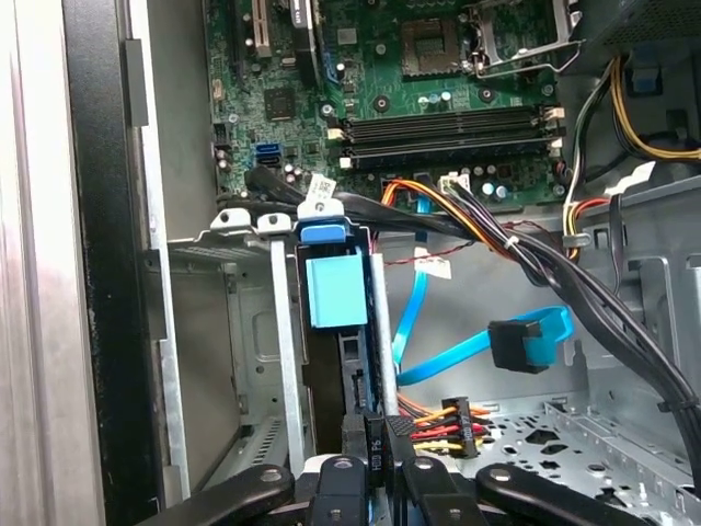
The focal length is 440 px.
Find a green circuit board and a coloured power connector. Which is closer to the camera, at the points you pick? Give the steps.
Green circuit board: at (364, 32), depth ≈ 30.8 cm
Coloured power connector: at (461, 404), depth ≈ 18.1 cm
Compare the depths: 18.1 < 30.8
Answer: coloured power connector
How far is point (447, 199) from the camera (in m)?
0.254
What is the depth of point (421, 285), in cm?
25.2
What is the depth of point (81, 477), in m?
0.318
